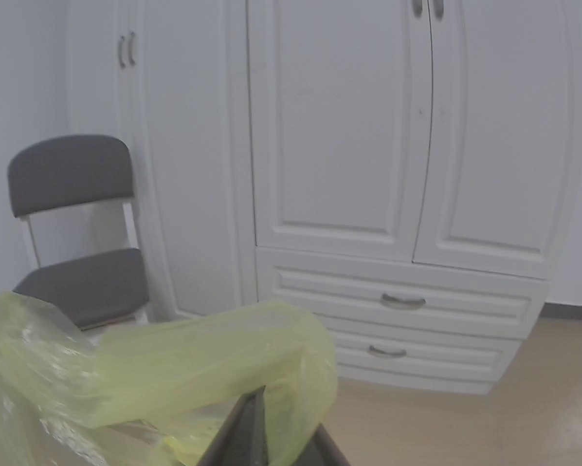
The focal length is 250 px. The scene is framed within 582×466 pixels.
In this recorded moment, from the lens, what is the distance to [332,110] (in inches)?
20.58

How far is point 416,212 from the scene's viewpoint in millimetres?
540

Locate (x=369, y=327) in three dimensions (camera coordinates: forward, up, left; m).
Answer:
(0.660, -0.258, -0.221)

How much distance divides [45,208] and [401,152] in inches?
37.26

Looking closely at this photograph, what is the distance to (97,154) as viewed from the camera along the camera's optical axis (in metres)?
0.597

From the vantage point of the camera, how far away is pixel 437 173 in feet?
1.650

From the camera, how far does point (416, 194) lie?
52.9 centimetres

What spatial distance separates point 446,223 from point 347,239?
9.12 inches

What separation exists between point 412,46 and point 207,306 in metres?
0.910

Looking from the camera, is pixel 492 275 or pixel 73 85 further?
pixel 73 85

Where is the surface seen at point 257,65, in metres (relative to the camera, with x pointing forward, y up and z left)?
(0.529, 0.389, 0.071)

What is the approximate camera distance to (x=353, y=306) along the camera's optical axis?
648 mm

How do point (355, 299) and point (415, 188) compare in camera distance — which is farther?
point (355, 299)

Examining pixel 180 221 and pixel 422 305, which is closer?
pixel 422 305

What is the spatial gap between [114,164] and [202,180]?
283mm

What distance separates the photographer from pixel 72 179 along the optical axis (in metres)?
0.564

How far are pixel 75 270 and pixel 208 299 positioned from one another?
1.379 ft

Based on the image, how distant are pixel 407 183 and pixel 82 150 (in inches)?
33.78

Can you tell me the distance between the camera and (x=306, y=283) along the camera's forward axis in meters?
0.666

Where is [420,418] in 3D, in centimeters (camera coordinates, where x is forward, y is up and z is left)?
(59.2, -53.4, -39.8)

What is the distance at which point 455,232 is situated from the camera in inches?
20.71
